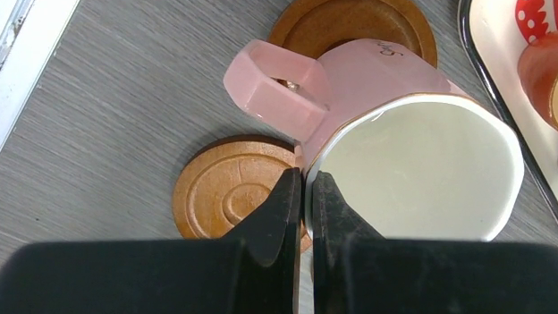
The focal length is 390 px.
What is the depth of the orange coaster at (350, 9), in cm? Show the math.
True span ≈ 8.8 cm
Opposite edges: (282, 14), (430, 25)
Span in the image = √((430 - 282)² + (25 - 14)²) = 148 px
Distance = focal length · true span / span in the image = 390 · 8.8 / 148 = 23.2 cm
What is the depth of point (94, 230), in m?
0.29
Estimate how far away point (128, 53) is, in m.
0.23
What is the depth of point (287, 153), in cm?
25.8
